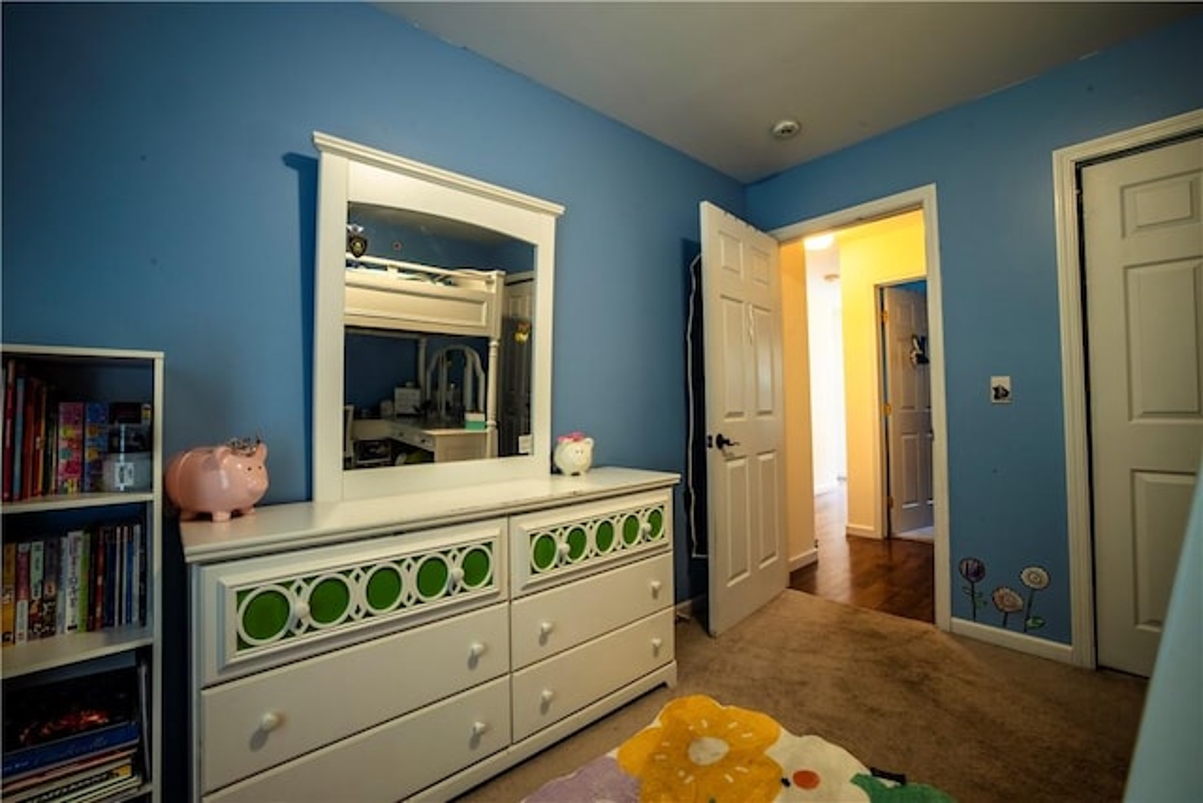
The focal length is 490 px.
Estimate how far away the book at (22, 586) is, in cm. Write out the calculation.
Opposite edges: (24, 542), (22, 641)
True span ≈ 21.4 cm
Apparent span = √((24 - 22)² + (641 - 542)²) = 99 px
Distance from the camera = focal length · true span / apparent span = 490 · 21.4 / 99 = 105.9 cm
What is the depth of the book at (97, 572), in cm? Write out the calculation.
Opposite edges: (100, 527), (96, 629)
True span ≈ 23.7 cm
Apparent span = √((100 - 96)² + (629 - 527)²) = 102 px
Distance from the camera = focal length · true span / apparent span = 490 · 23.7 / 102 = 113.9 cm
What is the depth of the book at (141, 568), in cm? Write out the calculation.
Opposite edges: (142, 523), (140, 625)
True span ≈ 24.5 cm
Apparent span = √((142 - 140)² + (625 - 523)²) = 102 px
Distance from the camera = focal length · true span / apparent span = 490 · 24.5 / 102 = 117.7 cm
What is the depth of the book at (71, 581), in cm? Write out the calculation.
Opposite edges: (72, 531), (70, 632)
True span ≈ 22.9 cm
Apparent span = √((72 - 70)² + (632 - 531)²) = 101 px
Distance from the camera = focal length · true span / apparent span = 490 · 22.9 / 101 = 111.1 cm
